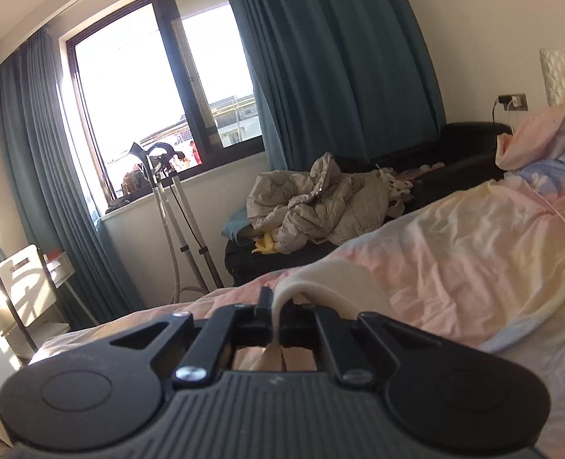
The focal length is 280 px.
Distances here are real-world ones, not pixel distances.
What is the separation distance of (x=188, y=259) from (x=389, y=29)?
1902 mm

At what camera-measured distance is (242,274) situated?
4.026 ft

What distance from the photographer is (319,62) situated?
143.2cm

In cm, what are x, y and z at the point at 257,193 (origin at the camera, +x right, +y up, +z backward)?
(-12.0, 17.4, -137.3)

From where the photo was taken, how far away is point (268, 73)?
1409mm

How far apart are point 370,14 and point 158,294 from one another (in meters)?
2.35

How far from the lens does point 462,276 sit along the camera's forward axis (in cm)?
44.6

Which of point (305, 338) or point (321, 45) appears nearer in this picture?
point (305, 338)

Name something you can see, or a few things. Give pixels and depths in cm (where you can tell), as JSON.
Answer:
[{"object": "garment steamer stand", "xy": [173, 221]}, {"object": "black sofa", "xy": [461, 144], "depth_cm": 138.9}, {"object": "cream garment", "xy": [341, 285]}]

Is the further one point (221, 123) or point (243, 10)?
point (221, 123)

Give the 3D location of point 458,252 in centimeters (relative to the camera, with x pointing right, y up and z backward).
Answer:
(36.2, -4.8, -50.1)

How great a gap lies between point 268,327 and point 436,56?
2.01 meters

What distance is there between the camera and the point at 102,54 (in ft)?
4.83

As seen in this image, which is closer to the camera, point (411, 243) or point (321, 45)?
point (411, 243)

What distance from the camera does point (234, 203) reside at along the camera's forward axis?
1.68m

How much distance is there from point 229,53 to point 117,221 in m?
1.33

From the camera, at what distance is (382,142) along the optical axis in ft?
5.30

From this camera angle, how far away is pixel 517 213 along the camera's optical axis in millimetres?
513
